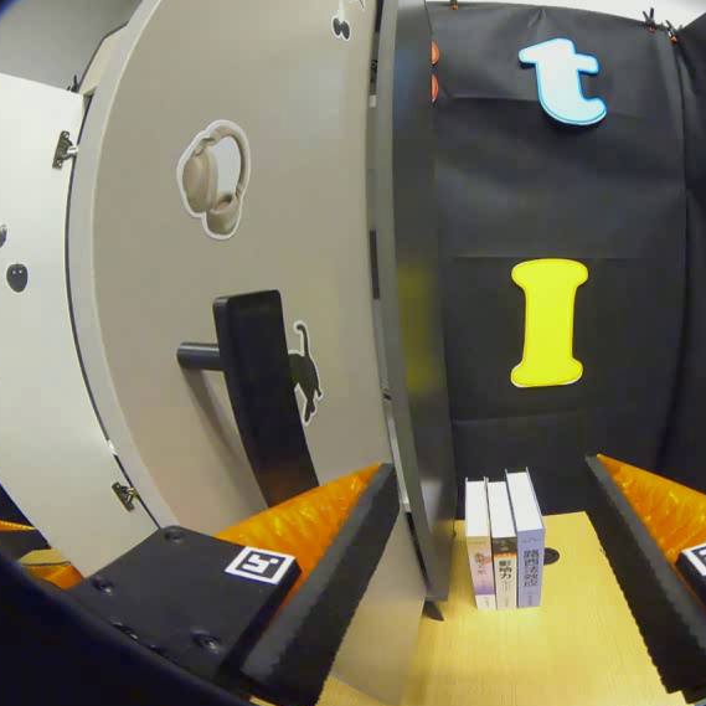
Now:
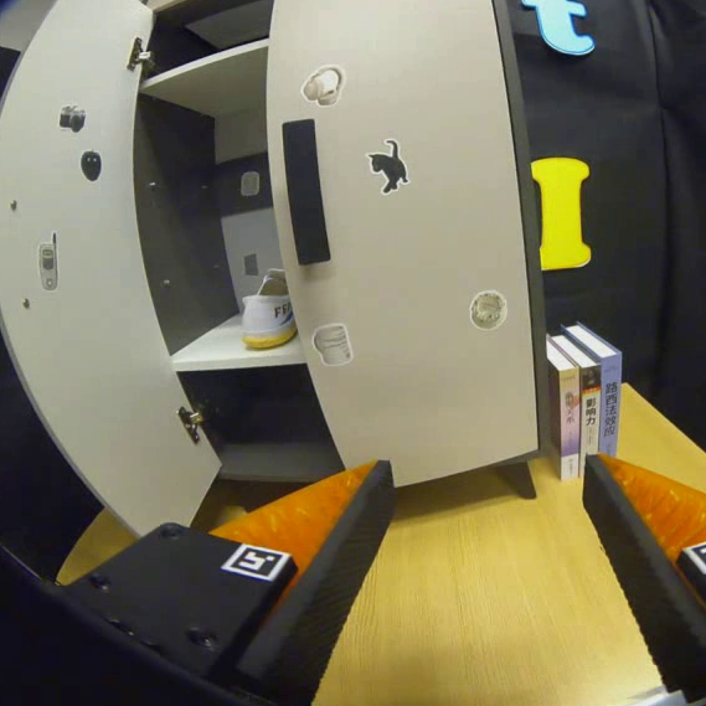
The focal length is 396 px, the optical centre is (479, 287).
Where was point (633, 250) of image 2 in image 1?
[635, 367]
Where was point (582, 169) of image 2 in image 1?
[579, 271]
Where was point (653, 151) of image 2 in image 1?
[672, 244]
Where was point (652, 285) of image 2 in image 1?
[655, 402]
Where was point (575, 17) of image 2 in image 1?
[584, 75]
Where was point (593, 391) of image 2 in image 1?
[508, 555]
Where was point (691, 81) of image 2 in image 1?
out of view
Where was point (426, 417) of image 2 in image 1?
hidden
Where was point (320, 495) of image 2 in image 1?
on the gripper
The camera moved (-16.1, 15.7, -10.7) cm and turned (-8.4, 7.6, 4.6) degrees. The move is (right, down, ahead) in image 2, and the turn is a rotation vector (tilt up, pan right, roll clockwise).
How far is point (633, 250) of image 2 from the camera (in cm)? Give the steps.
Match in image 1: (635, 367)
Lens distortion: too large to triangulate
Estimated depth: about 99.5 cm
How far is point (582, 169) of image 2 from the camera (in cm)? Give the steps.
Match in image 1: (579, 271)
Lens distortion: too large to triangulate
Estimated depth: about 91.0 cm
